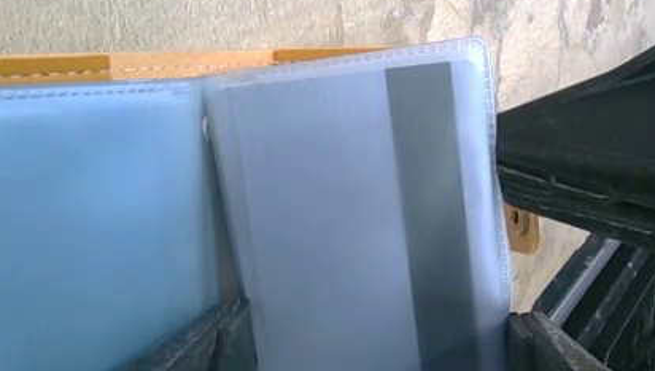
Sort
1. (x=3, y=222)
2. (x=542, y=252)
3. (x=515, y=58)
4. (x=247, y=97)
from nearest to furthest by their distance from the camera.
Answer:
(x=3, y=222) < (x=247, y=97) < (x=515, y=58) < (x=542, y=252)

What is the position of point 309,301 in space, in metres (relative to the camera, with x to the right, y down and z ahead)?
(-0.003, 0.024, 0.141)

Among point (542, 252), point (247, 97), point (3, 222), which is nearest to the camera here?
point (3, 222)

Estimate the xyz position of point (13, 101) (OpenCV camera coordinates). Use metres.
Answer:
(-0.048, -0.013, 0.113)

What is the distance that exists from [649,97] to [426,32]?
92 millimetres

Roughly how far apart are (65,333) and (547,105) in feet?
0.323

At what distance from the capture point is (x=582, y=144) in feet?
0.410

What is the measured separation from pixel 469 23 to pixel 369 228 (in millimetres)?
115

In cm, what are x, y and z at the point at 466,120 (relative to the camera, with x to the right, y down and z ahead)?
(2.7, -1.3, 13.1)

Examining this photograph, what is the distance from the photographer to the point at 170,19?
0.145 metres

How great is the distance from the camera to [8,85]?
115 millimetres

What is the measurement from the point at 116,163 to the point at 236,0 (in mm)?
51

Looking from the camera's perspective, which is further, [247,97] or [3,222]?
[247,97]

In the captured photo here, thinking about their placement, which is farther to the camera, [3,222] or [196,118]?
[196,118]

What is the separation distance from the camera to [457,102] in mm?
130

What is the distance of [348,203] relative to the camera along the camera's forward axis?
137mm

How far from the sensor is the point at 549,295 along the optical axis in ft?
0.924

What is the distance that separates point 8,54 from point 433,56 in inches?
2.89

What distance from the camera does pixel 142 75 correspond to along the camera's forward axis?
14.0 centimetres

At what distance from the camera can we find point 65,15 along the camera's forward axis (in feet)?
0.425

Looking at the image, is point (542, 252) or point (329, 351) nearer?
point (329, 351)

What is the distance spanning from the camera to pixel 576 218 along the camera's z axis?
13.0 cm
